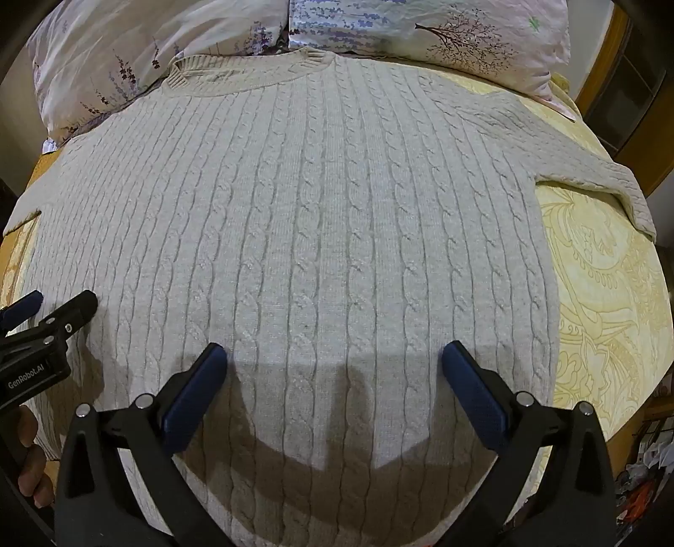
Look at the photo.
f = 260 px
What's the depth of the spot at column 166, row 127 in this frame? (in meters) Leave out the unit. 0.180
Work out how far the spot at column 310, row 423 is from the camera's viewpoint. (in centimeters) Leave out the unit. 9.5
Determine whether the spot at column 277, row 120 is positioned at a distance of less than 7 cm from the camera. no
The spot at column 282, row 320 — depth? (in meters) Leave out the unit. 0.113
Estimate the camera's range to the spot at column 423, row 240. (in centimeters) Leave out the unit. 12.9
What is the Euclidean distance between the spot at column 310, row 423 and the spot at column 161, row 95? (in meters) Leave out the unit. 0.371
